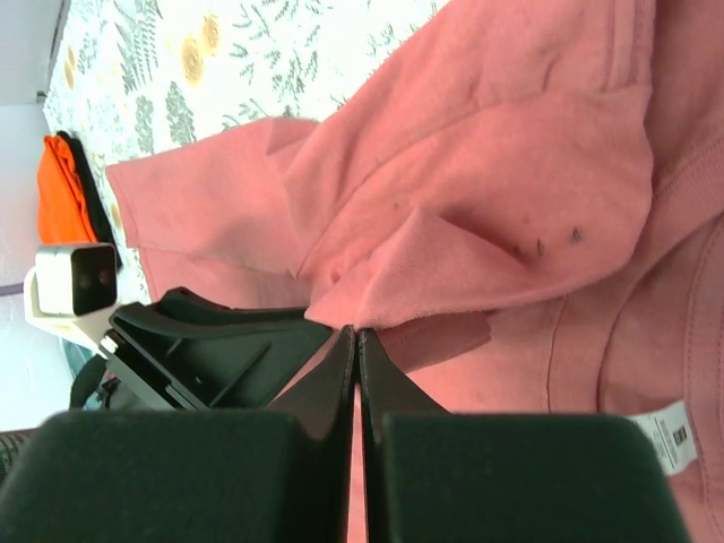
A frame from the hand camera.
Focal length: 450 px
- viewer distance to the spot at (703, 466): 16.0 cm
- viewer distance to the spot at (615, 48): 13.3 cm
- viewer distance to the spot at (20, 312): 78.5 cm
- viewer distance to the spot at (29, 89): 78.1 cm
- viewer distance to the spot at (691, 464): 16.2 cm
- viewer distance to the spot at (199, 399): 24.6 cm
